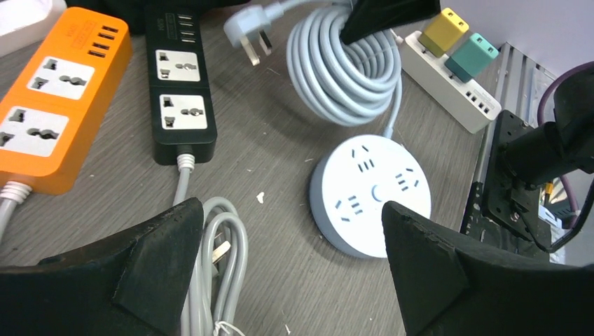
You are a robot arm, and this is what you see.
Operator: I need to know whether the teal plug at (475, 55) is less than 9.3 inches from the hand's fingertips. Answer yes or no.
Robot: no
Operator: Along the direction of approach, how far does the yellow plug at (446, 28) lie ahead of the tips?
Robot: 11.7 inches
Operator: How much left-right adjustment before the fingers are lined up with the yellow plug at (446, 28)?
Robot: 7.5 inches to the right
